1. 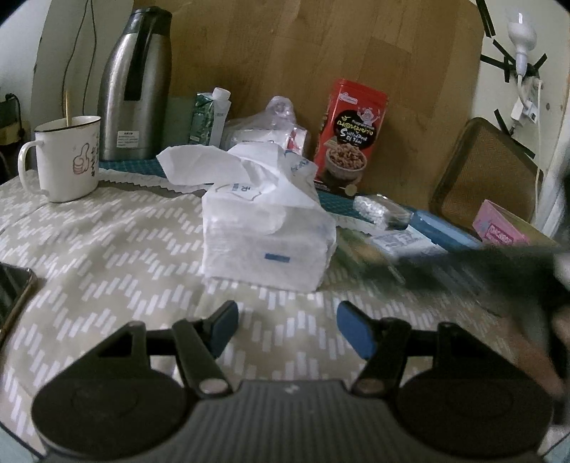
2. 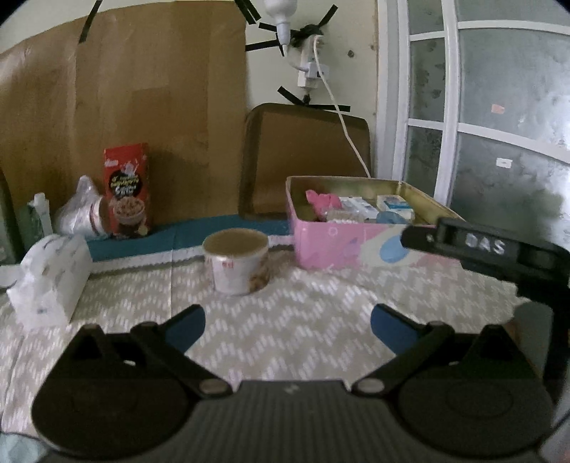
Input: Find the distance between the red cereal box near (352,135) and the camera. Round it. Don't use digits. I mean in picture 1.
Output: Thirty-eight centimetres.
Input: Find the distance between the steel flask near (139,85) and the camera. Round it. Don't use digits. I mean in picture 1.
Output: Twenty-nine centimetres.
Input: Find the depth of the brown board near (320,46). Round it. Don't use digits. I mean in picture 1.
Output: Thirty-nine centimetres.
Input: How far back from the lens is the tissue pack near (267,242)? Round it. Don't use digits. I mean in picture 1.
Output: Seventeen centimetres.
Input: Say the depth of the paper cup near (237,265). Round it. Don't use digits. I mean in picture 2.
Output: Twenty-nine centimetres.
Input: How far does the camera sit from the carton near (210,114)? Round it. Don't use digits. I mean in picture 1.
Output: Thirty-six centimetres.
